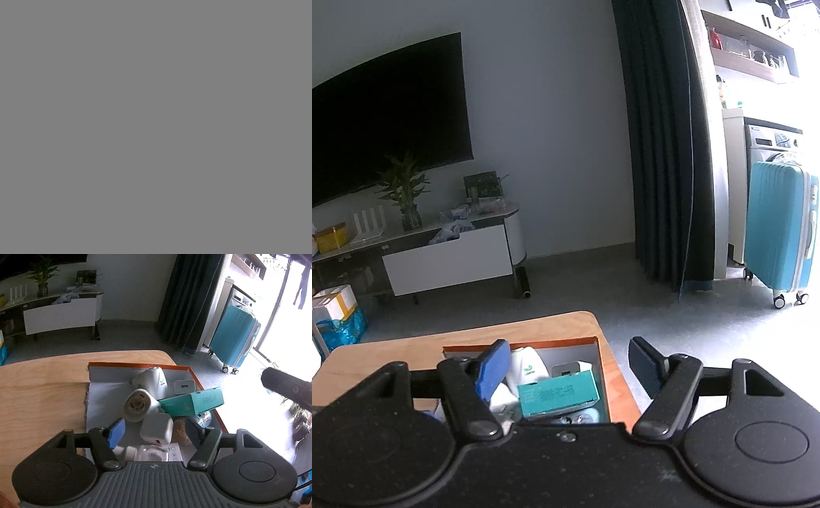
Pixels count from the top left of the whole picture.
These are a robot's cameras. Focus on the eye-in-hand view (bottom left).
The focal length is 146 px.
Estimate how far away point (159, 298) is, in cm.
135.4
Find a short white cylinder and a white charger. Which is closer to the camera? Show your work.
Short white cylinder: at (137, 405), depth ≈ 21.9 cm
White charger: at (156, 428), depth ≈ 19.5 cm
Depths: 19.5 < 21.9
Answer: white charger
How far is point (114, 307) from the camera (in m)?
1.28
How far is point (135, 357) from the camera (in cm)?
39.1
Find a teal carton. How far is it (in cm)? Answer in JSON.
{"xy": [192, 403], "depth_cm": 18.7}
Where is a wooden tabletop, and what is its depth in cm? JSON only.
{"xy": [44, 395], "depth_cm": 22.9}
